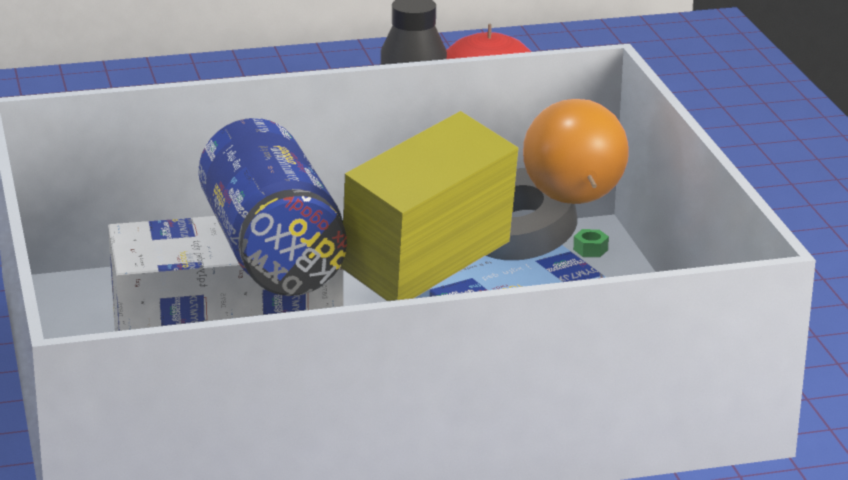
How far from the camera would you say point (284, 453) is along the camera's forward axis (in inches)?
44.33

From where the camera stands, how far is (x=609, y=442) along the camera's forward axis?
1172mm

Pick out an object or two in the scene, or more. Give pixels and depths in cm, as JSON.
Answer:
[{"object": "block", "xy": [428, 207], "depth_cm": 115.2}]

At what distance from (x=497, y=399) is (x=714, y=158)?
8.55 inches

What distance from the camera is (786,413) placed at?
1192 mm

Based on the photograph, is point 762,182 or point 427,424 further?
point 762,182

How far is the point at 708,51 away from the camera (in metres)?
1.71

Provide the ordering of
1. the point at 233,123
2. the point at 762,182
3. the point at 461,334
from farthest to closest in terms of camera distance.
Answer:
the point at 762,182 → the point at 233,123 → the point at 461,334

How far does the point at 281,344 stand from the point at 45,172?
30.9cm

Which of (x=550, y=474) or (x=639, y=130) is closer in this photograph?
(x=550, y=474)

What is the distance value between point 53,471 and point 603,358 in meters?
0.28

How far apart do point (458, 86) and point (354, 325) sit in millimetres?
322

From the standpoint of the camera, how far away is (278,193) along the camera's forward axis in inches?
45.92

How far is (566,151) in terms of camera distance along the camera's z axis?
50.84 inches

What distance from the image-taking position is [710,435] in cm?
118.6

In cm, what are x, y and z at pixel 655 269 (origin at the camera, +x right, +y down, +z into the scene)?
(14.4, 1.8, 138.7)

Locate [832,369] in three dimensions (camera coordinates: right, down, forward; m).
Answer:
(0.236, 0.075, 1.289)

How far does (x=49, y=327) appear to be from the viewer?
131.7cm
